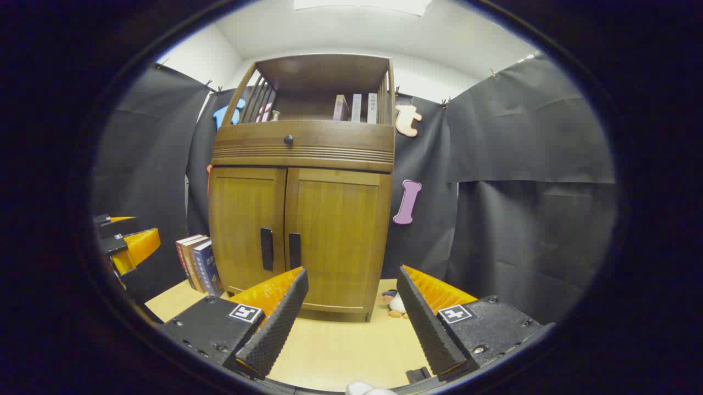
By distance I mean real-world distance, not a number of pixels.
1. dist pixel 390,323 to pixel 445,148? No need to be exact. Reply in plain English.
Around 1211 mm, point to point.
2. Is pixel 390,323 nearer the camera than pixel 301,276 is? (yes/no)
no
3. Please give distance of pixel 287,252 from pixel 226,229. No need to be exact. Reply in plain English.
Somewhere around 224 mm.
